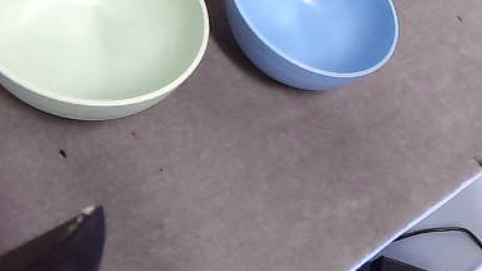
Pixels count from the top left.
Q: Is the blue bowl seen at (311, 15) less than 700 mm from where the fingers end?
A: yes
